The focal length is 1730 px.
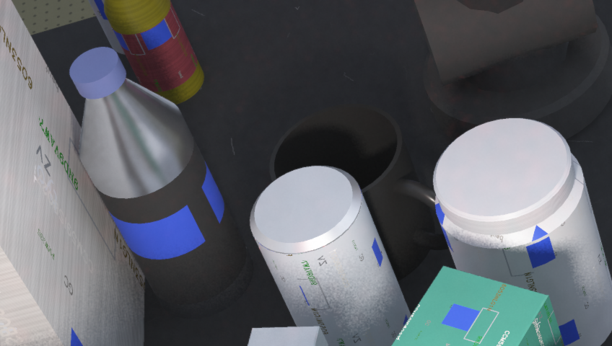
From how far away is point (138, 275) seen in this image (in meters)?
1.135

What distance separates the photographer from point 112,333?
41.30 inches

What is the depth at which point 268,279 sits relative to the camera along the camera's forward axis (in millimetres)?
1115

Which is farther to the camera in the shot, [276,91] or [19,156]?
[276,91]

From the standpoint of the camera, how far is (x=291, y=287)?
3.231ft

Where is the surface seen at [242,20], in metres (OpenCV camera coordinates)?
(-0.048, -0.115, 1.308)

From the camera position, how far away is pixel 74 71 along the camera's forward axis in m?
1.001

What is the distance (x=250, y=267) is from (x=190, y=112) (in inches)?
6.89

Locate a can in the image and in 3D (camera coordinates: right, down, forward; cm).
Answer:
(329,257), at (1.3, 4.7, 96.2)

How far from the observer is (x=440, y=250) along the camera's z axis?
1.089 metres

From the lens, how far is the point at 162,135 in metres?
1.019

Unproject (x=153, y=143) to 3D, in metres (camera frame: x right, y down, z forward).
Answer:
(-0.089, -0.017, 1.015)

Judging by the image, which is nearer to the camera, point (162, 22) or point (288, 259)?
point (288, 259)

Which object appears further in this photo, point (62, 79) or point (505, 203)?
point (62, 79)

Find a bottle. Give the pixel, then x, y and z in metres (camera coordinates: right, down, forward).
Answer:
(159, 190), at (-0.087, 0.011, 1.030)

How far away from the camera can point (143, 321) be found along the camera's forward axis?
1.119m

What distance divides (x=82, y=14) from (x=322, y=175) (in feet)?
5.817

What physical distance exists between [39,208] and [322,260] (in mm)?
162

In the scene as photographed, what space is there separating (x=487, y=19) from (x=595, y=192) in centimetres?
12.9
